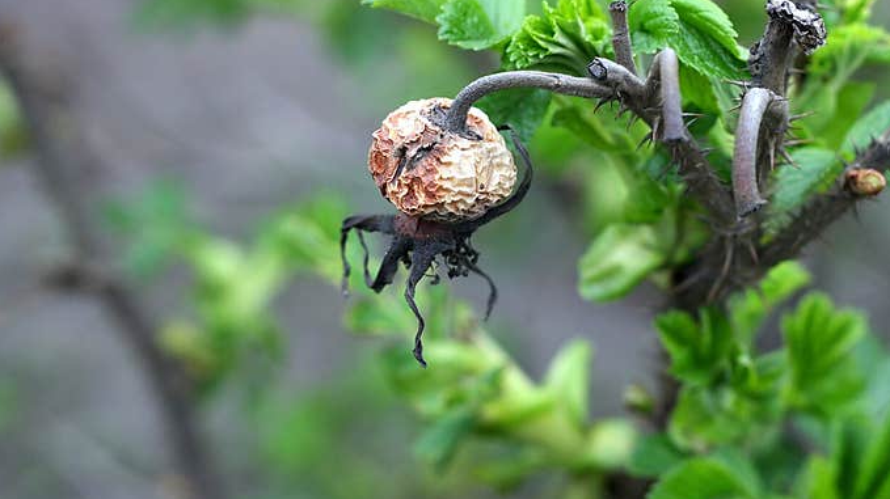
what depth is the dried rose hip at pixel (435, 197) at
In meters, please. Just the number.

0.219

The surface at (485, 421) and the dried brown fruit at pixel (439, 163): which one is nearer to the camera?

dried brown fruit at pixel (439, 163)

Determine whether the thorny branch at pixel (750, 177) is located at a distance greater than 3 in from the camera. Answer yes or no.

yes

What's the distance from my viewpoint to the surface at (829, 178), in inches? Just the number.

9.5

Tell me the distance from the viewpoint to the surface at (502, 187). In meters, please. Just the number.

0.222

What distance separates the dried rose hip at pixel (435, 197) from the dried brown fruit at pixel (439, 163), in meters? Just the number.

0.004

